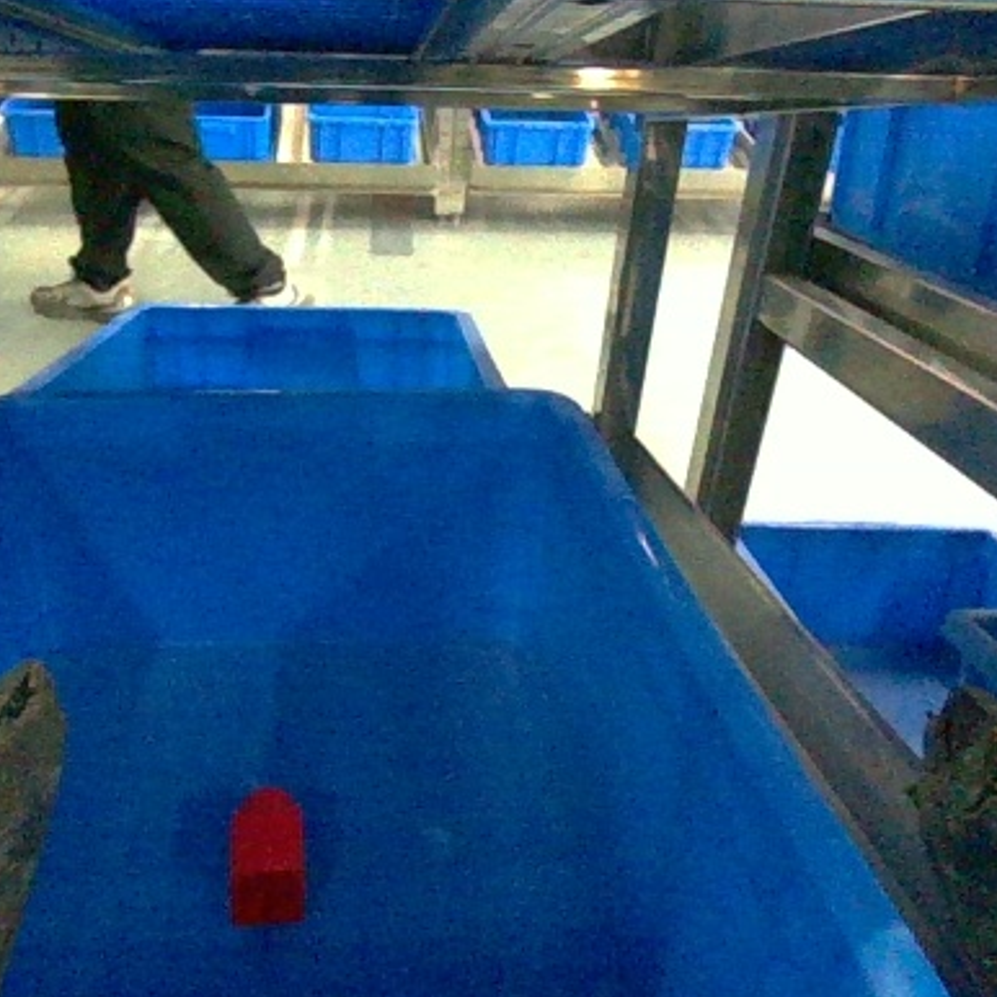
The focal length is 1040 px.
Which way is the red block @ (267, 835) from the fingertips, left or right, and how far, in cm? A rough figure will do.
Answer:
Left 6 centimeters
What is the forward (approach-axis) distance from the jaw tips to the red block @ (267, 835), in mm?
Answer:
238 millimeters
